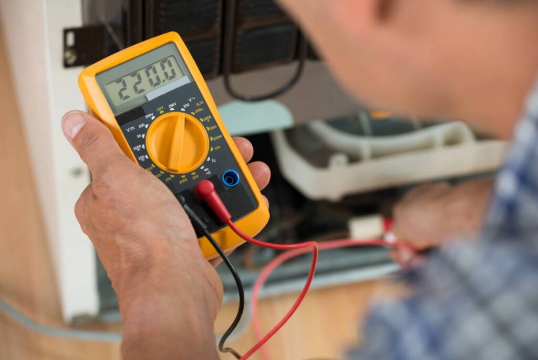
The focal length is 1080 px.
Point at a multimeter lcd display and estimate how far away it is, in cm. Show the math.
Location: (143, 78)
Endpoints: (104, 94), (183, 62)
Apparent size = √((183 − 104)² + (94 − 62)²) = 85 px
Real size ≈ 5.3 cm
Depth = focal length × real size / apparent size = 1080 × 5.3 / 85 = 67.3 cm
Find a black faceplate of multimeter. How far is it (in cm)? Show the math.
Location: (211, 163)
Endpoints: (147, 102), (242, 216)
Apparent size = √((242 − 147)² + (216 − 102)²) = 148 px
Real size ≈ 9.4 cm
Depth = focal length × real size / apparent size = 1080 × 9.4 / 148 = 68.6 cm
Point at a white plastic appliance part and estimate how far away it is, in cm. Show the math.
Location: (384, 158)
Endpoints: (279, 166), (504, 150)
Apparent size = √((504 − 279)² + (166 − 150)²) = 226 px
Real size ≈ 20.6 cm
Depth = focal length × real size / apparent size = 1080 × 20.6 / 226 = 98.4 cm
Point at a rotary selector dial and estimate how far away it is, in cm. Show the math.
Location: (177, 142)
Endpoints: (149, 127), (205, 157)
Apparent size = √((205 − 149)² + (157 − 127)²) = 64 px
Real size ≈ 4.0 cm
Depth = focal length × real size / apparent size = 1080 × 4.0 / 64 = 67.5 cm
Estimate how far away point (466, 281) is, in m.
0.456
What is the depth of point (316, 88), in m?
0.832
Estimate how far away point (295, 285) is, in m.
1.047
